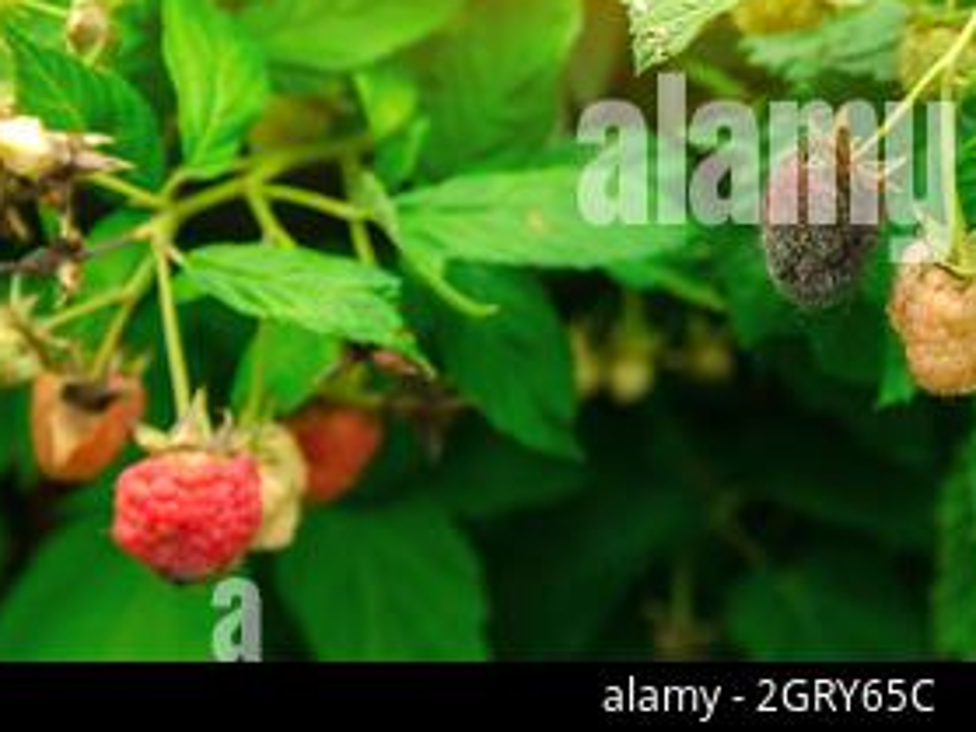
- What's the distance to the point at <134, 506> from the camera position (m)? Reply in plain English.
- From where the picture was taken, the point at <134, 506> is about 0.440 m away.
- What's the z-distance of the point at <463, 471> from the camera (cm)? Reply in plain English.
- The range from the camera to the point at <463, 471> is 56.9 cm.
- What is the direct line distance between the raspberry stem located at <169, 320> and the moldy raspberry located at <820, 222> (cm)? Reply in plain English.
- Taking depth into account, the raspberry stem located at <169, 320> and the moldy raspberry located at <820, 222> are 10.1 cm apart.
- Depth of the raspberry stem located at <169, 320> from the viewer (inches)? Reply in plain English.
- The raspberry stem located at <169, 320> sits 17.5 in from the camera.
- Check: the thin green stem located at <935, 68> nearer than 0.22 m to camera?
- no
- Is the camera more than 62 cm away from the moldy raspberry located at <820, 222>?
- no
